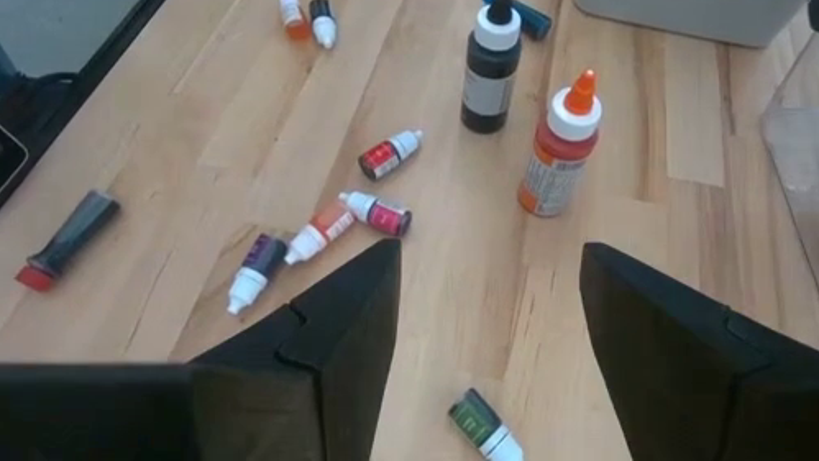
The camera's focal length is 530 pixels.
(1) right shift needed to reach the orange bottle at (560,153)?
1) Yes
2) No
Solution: 1
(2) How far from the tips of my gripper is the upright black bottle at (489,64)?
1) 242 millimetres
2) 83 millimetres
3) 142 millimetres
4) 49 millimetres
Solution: 1
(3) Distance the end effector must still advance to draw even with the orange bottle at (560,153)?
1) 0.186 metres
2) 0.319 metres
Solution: 1
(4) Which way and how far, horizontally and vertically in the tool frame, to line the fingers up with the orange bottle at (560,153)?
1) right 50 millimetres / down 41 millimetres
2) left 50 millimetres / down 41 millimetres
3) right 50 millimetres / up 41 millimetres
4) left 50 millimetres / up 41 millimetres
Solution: 1
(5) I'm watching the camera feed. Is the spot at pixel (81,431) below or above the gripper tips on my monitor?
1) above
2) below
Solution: 2
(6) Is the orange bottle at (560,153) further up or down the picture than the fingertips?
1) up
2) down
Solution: 1
